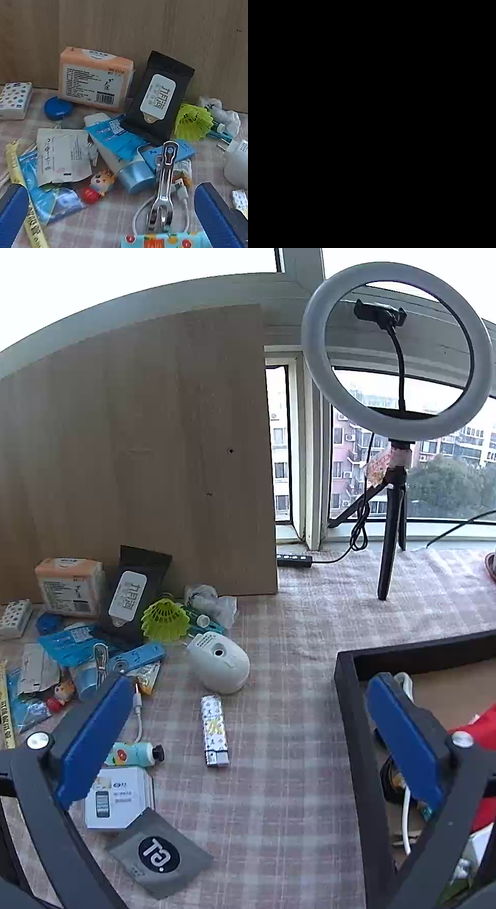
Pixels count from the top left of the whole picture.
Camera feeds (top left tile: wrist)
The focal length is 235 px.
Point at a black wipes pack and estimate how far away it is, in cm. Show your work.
Location: (159, 98)
Endpoints: (142, 137), (175, 59)
Size in pixels = √((175 − 142)² + (137 − 59)²) = 85 px
Physical size ≈ 12.5 cm
Distance = focal length × physical size / size in pixels = 235 × 12.5 / 85 = 34.6 cm
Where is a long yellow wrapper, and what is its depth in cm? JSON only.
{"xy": [40, 237], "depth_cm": 22.6}
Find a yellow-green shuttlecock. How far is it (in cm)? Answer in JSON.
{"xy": [194, 121], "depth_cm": 35.1}
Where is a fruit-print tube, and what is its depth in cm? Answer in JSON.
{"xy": [163, 247], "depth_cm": 22.5}
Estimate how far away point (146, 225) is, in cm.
26.1
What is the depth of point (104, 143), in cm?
27.6
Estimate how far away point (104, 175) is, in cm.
28.9
